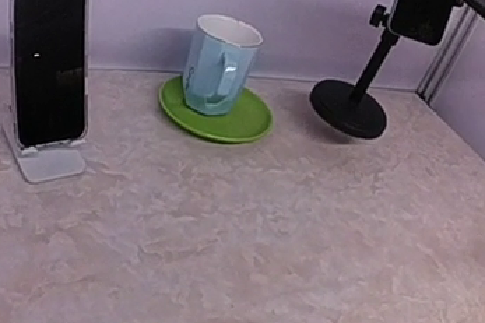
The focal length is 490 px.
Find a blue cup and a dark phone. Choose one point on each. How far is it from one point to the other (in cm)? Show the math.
Blue cup: pixel (211, 46), depth ≈ 54.9 cm
Dark phone: pixel (46, 16), depth ≈ 39.2 cm
Gap in the image plane ≈ 13.1 cm
Depth gap = 54.9 - 39.2 = 15.7 cm
Straight-line distance = sqrt(gap in the image plane^2 + depth gap^2) = sqrt(13.1^2 + 15.7^2) = 20.4 cm
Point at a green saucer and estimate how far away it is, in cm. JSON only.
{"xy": [245, 123], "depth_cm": 63.5}
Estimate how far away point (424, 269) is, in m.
0.54
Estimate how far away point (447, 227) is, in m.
0.62
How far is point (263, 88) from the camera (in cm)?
74.5
